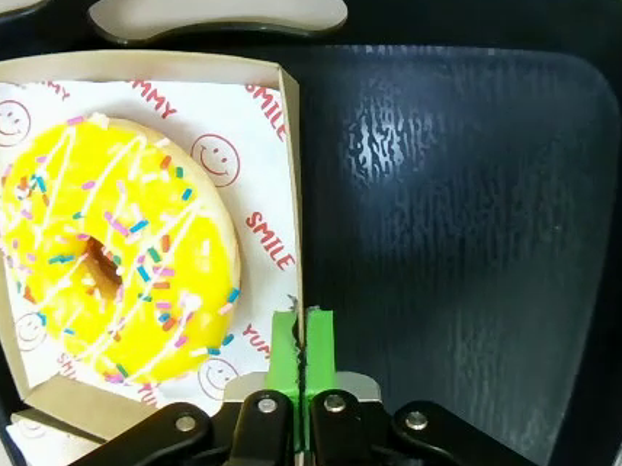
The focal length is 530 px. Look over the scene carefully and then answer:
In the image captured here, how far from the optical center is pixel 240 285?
16.3 centimetres

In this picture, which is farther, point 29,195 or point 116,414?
point 116,414

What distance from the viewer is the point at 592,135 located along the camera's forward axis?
0.139 metres

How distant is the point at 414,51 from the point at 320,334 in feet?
0.274

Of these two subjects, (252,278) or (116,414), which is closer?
(252,278)

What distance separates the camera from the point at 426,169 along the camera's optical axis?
0.156 m

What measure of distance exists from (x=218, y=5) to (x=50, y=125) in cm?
7.0

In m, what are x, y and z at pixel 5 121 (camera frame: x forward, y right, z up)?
(0.165, -0.110, 0.039)

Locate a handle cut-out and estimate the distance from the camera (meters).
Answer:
[218,7], 0.152 meters

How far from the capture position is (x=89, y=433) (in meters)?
0.188

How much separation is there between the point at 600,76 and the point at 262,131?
0.327ft

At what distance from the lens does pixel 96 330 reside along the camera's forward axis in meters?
0.168

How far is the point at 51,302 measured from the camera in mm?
170

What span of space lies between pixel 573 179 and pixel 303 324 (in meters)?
0.090

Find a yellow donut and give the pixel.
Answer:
(116, 256)

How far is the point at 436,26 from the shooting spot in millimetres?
134

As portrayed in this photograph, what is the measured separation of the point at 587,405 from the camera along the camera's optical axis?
0.529ft

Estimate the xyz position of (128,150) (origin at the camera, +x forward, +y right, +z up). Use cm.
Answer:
(14.2, -5.2, 2.3)
